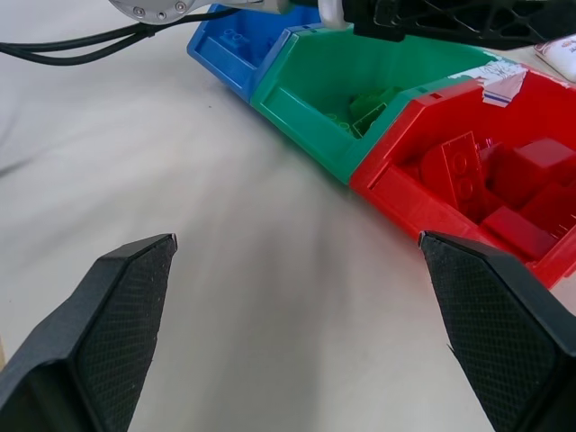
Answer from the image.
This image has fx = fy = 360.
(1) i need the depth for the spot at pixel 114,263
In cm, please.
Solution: 7.3cm
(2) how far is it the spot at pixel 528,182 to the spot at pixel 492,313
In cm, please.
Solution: 18.7cm
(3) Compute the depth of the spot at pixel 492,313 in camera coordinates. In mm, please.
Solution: 69mm
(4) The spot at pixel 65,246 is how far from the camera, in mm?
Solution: 213mm
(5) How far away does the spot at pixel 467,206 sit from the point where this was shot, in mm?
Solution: 219mm
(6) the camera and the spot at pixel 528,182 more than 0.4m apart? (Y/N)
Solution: N
